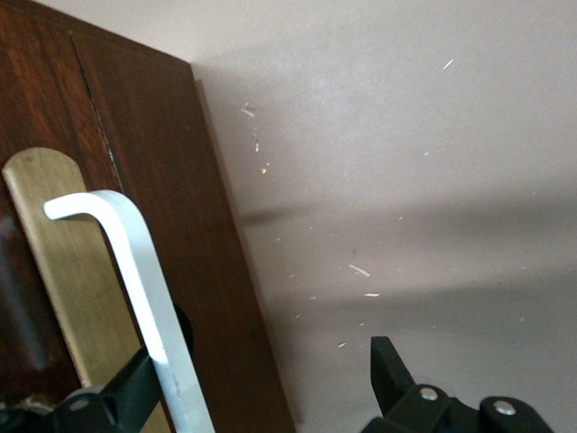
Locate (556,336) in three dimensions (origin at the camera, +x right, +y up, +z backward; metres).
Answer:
(0.174, -0.076, -0.227)

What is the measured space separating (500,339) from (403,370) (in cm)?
16.2

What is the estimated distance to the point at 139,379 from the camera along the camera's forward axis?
118mm

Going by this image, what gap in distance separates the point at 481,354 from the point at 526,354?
0.03 meters

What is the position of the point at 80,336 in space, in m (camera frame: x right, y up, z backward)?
(-0.080, -0.044, -0.131)

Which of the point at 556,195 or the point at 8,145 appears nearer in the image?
the point at 8,145

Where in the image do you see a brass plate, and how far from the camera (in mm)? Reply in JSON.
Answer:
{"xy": [63, 271], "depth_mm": 130}

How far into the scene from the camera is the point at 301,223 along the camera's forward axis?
26.3 cm

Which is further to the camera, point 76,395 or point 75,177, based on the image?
point 75,177

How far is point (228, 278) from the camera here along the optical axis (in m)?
0.25

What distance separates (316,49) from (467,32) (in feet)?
0.30

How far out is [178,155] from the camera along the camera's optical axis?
0.22m

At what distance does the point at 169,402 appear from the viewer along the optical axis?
0.422ft

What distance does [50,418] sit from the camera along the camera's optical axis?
10.2 cm

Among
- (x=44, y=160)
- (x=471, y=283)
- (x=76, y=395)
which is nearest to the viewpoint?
(x=76, y=395)

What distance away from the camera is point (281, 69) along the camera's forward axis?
0.800 feet

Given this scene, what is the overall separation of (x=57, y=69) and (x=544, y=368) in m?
0.33

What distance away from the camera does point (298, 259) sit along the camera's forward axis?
0.27 metres
